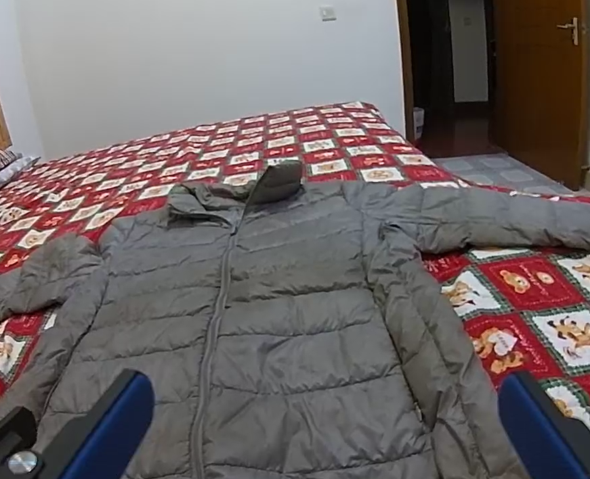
Give me the depth of the spot at (563, 27). Give it in metres.
approximately 1.71 meters
How far into the scene is the spot at (477, 305), counting from the camera in metres?
approximately 0.25 meters
Camera-to-spot at (100, 95) range in metres?
approximately 2.23 meters
farther from camera: the spot at (574, 272) than the spot at (246, 415)?
yes
Depth estimate for the spot at (557, 164), please. Give it in metres.
approximately 2.13 meters
Give me the depth of the spot at (188, 118). Give it in metres.
approximately 2.35 meters
Find the real distance, not the image one, between the spot at (100, 95) and the spot at (477, 305). Give it in metres.
approximately 2.54 meters
Quick check: how far is the spot at (563, 27) from the spot at (246, 415) in metres?
approximately 2.44 meters
